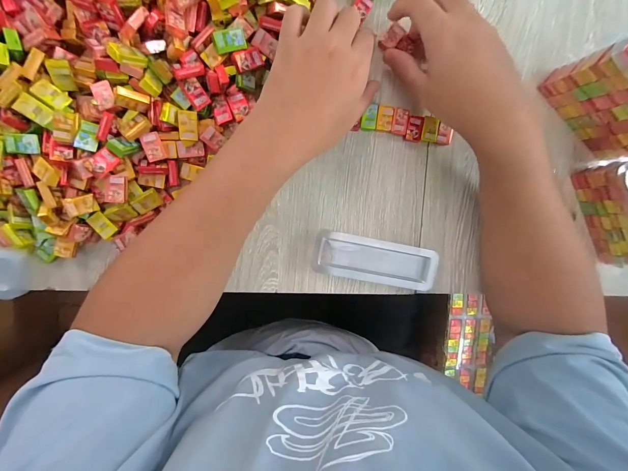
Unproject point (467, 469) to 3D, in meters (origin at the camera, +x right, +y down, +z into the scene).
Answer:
(0.108, 0.163, 0.207)

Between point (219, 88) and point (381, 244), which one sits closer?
point (219, 88)

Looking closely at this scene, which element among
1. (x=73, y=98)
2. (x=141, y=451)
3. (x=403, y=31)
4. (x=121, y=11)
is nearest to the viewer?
(x=141, y=451)

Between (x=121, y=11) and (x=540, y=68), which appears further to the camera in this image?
(x=540, y=68)

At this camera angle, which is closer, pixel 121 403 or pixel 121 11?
pixel 121 403

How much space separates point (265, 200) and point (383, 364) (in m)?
0.219

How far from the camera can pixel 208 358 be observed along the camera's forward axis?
0.380 m

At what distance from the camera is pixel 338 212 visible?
1.090 feet

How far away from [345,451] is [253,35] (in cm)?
35.0

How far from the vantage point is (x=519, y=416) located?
256mm

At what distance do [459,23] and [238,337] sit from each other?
45.5 centimetres

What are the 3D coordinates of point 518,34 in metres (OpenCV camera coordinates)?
(0.226, -0.222, 0.328)

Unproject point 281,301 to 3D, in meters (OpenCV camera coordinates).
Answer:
(-0.061, 0.124, 0.553)

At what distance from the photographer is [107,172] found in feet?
0.902

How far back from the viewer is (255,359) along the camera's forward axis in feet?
1.242

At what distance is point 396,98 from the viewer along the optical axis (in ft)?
1.053

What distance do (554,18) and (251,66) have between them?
1.126ft

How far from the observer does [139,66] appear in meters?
0.259

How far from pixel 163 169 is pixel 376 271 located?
0.822 ft

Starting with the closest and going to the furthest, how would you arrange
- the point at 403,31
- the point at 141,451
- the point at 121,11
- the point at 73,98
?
the point at 141,451
the point at 121,11
the point at 73,98
the point at 403,31

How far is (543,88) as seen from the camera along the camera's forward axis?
0.333 metres

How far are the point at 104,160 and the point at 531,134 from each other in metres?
0.377

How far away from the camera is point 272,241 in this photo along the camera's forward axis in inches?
13.00
